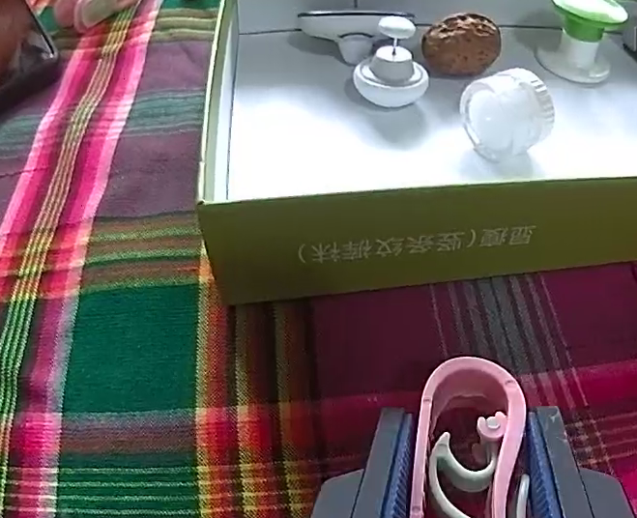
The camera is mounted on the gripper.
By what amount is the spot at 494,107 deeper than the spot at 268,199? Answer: 4.6 cm.
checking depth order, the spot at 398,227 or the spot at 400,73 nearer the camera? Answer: That would be the spot at 398,227.
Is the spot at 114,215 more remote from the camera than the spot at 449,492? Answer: Yes
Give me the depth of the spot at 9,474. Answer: 12.7 cm.
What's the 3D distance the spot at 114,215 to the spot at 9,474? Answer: I'd say 8.4 cm.
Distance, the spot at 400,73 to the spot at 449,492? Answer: ~13.8 cm
